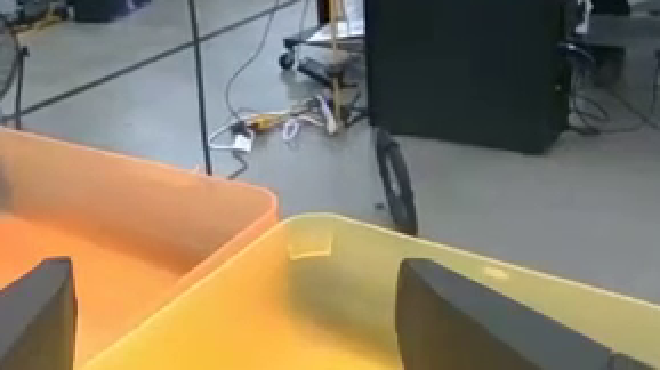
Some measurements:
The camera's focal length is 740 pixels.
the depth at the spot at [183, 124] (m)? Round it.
3.04 m
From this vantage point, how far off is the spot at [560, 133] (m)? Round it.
2.59 m
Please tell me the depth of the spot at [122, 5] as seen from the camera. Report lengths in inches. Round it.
190 in
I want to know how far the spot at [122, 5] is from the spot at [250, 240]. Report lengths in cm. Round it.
486 cm
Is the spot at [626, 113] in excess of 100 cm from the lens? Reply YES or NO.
YES
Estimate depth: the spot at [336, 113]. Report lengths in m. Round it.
2.79 m
